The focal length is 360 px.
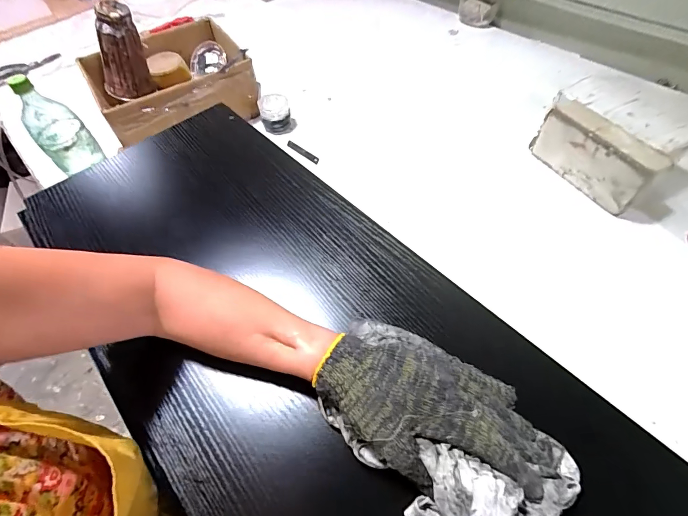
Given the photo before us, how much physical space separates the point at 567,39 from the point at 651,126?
58.8 cm

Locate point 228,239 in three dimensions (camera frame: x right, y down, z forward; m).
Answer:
(-0.239, -0.036, 0.735)

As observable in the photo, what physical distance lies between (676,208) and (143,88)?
1043 millimetres

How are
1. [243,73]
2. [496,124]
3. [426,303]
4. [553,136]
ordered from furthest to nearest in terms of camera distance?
[496,124]
[243,73]
[553,136]
[426,303]

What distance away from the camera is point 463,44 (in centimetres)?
111.0

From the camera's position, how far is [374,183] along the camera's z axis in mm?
1844

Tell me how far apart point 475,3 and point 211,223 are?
3.346ft

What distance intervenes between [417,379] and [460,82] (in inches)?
47.90

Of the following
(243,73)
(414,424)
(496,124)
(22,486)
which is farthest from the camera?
(496,124)

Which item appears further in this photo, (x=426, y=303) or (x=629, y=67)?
(x=629, y=67)

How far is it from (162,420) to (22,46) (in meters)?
1.588

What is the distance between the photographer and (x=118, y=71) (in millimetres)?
717

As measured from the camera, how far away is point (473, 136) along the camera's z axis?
1314 millimetres

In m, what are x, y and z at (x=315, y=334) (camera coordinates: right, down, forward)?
(-0.025, 0.067, 0.310)

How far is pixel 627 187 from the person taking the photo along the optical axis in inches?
23.53

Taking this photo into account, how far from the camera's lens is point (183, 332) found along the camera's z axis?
1.028 ft

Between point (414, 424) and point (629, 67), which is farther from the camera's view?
point (629, 67)

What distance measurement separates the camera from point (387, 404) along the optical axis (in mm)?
257

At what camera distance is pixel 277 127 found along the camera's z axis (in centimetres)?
81.4

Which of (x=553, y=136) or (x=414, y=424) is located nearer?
(x=414, y=424)

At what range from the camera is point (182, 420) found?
312 mm

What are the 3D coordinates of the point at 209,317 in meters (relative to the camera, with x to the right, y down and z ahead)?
(-0.116, 0.051, 0.305)

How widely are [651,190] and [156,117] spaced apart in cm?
93.7
